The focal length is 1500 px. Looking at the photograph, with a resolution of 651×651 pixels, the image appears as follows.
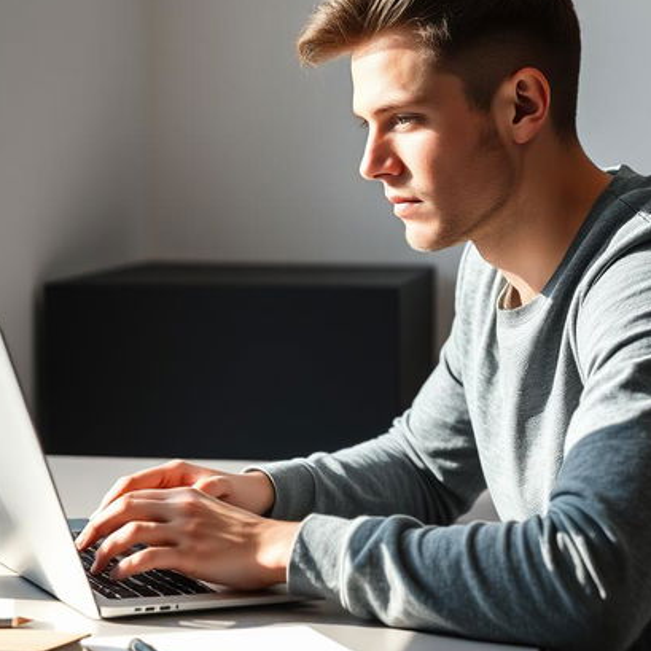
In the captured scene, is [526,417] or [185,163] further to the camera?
[185,163]

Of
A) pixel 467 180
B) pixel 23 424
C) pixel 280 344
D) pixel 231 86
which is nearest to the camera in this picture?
pixel 23 424

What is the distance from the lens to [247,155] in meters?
3.07

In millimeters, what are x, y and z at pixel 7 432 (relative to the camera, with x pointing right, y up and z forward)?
(-248, -83, 1164)

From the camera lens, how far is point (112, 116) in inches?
112

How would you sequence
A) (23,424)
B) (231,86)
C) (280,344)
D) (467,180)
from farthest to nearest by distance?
(231,86) > (280,344) > (467,180) > (23,424)

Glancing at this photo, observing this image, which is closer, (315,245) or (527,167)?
(527,167)

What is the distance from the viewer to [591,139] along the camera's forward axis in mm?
2942

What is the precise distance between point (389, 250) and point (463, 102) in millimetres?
1690

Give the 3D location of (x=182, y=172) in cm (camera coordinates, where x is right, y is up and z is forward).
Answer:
(-30, 32, 310)

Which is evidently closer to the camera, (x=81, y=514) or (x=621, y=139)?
(x=81, y=514)

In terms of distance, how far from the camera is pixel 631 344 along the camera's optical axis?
1146mm

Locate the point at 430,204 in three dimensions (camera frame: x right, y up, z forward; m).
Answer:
(0.09, 0.11, 1.35)

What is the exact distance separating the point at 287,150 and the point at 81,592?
1.96 m

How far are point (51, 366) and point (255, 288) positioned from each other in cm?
37

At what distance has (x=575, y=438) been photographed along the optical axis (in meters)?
1.15

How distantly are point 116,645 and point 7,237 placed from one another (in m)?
1.37

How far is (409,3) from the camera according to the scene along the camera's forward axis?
51.8 inches

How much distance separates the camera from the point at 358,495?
4.84 feet

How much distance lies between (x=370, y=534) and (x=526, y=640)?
0.14 m

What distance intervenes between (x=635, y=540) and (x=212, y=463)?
0.76 meters

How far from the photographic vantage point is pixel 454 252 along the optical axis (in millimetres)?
2982

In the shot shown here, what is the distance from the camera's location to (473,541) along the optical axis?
1109mm
